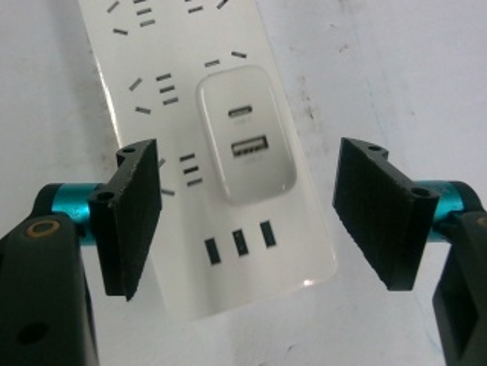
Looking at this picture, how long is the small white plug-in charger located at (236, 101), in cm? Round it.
7 cm
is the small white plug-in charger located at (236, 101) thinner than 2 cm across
no
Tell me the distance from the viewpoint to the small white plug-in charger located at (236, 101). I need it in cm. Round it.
16 cm
